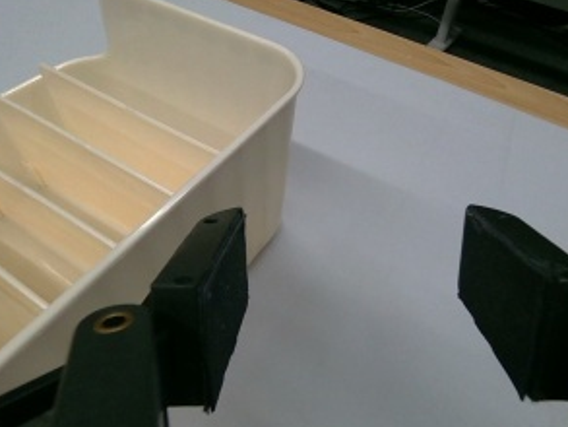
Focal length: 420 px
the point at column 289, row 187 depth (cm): 24.8
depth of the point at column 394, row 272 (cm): 21.3
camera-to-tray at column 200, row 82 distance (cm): 20.4
